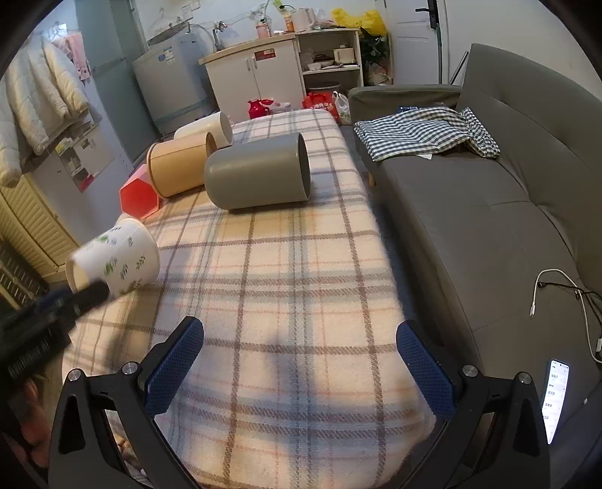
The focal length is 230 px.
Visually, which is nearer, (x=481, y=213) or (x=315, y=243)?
(x=315, y=243)

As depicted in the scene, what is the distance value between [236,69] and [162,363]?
195.2 centimetres

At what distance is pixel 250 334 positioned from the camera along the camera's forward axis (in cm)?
16.0

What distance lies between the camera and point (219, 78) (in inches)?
52.93

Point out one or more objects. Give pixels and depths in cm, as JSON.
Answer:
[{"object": "cup", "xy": [117, 260], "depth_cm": 14.2}, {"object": "grey sofa", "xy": [489, 211], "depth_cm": 44.4}]

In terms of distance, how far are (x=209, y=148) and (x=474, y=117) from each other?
965 mm

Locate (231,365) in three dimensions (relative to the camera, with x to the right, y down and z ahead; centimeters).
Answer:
(-4.9, 8.0, 14.6)

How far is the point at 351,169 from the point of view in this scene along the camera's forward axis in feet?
0.879

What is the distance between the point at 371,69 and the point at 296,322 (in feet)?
7.322

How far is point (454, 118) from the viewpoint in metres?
0.634

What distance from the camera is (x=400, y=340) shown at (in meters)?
0.102

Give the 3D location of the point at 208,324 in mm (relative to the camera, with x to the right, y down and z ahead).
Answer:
(-74, 57, 170)

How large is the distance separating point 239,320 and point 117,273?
4.26 inches

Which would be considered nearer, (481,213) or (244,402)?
(244,402)

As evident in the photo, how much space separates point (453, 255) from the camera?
400mm

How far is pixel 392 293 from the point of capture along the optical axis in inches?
6.35

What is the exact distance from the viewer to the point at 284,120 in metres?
0.424

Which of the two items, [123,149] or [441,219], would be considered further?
[123,149]
